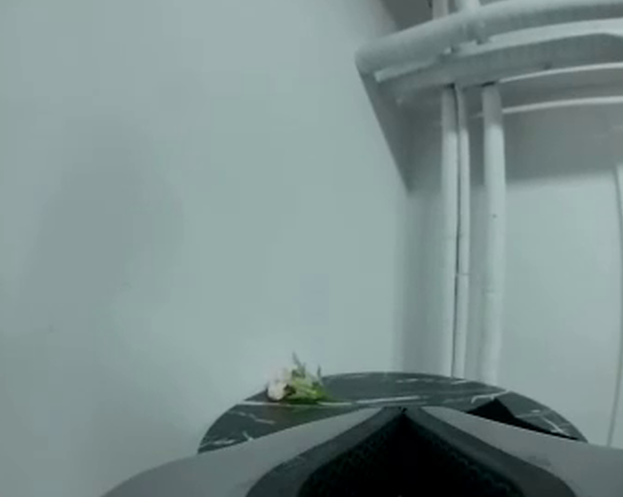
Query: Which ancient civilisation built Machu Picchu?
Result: Machu Picchu was built by the Inca civilisation.
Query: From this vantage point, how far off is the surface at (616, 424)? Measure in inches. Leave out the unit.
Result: 21.9
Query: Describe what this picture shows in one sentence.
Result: A pale flower with green leaves lies on a dark, round, marble-patterned table near a plain wall, with white pipes in the corner and part of the gripper in the foreground.
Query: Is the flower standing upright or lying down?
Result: The flower is lying down.
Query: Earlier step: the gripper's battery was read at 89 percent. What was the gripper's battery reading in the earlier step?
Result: The gripper's battery reading was 89 percent.
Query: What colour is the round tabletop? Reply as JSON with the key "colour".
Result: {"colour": "black"}
